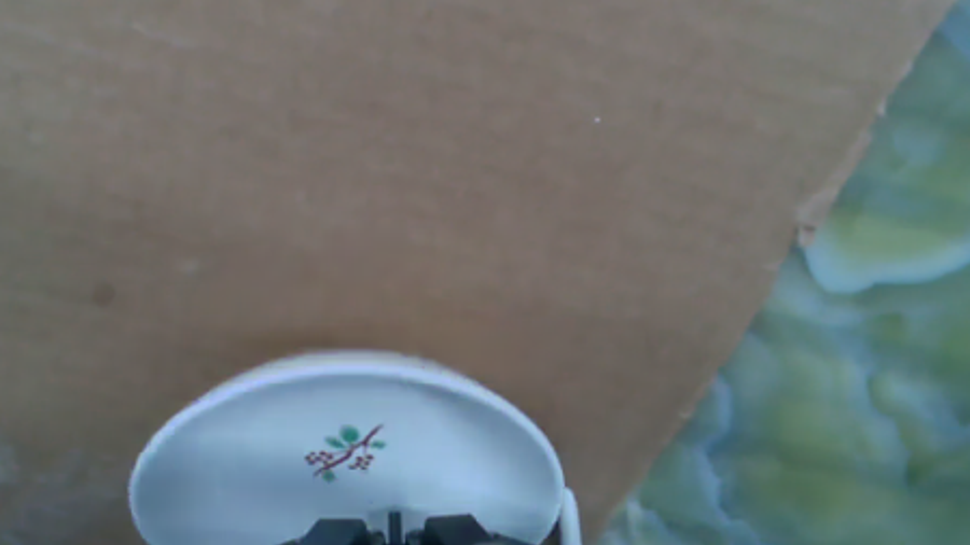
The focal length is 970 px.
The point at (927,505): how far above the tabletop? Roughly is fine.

Relative to the tabletop, the height of the point at (927,505) is 0.00 m.

